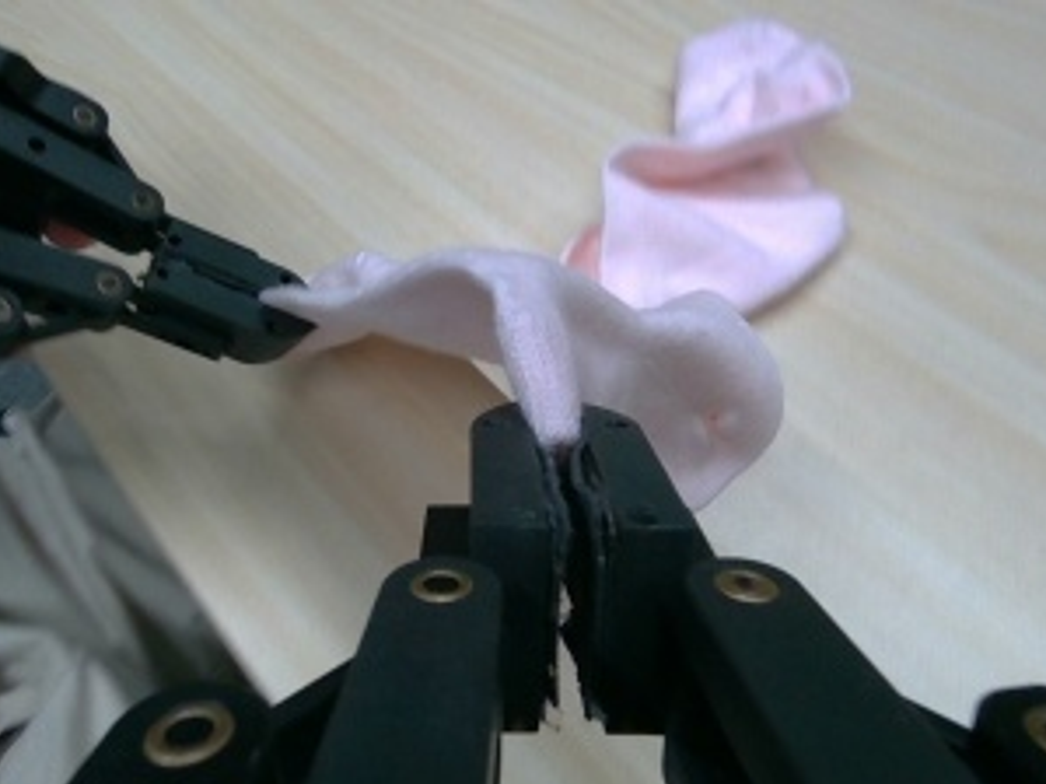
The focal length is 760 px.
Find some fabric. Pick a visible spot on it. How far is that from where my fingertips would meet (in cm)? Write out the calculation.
Where the fingertips would meet: at (541, 463), depth ≈ 11.2 cm
Fabric: at (722, 225), depth ≈ 21.9 cm
Ahead = object depth - fingertip depth = 21.9 - 11.2 = 10.7 cm
Right of the fingertips ≈ 6.1 cm
Down from the fingertips ≈ -6.2 cm
Straight-line distance = √(ahead² + right² + down²) = √(10.7² + 6.1² + (-6.2)²) = 13.8 cm
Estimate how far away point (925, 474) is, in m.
0.196
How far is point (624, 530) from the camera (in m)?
0.079
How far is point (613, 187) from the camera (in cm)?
21.7
